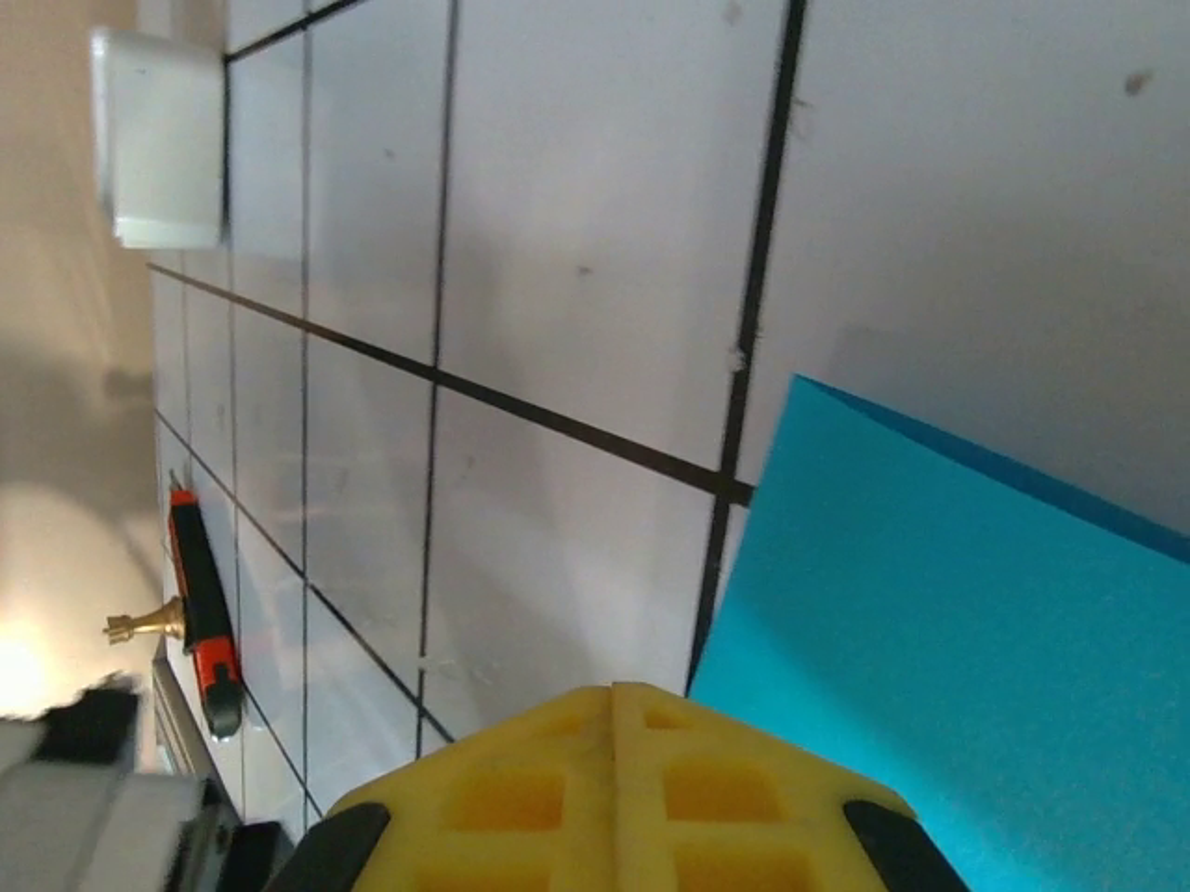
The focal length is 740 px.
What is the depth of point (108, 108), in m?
0.301
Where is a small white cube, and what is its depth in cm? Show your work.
Pixel: (157, 140)
Edges: (156, 38), (162, 248)
Span in pixels = sqrt((162 - 156)**2 + (248 - 38)**2) = 210 px
Real span ~ 8.4 cm
Distance from the camera = focal length * real span / span in pixels = 740 * 8.4 / 210 = 29.6 cm
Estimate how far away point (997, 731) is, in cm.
8.5
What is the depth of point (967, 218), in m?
0.087
